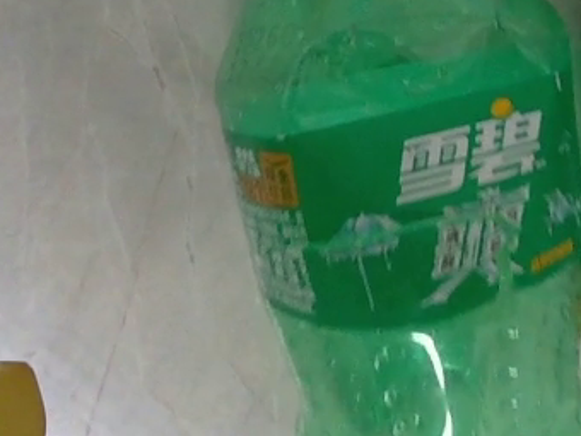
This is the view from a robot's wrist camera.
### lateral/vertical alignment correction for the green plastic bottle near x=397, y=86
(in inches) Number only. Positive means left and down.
-0.3, -1.5

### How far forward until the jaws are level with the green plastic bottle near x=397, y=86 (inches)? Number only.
0.9

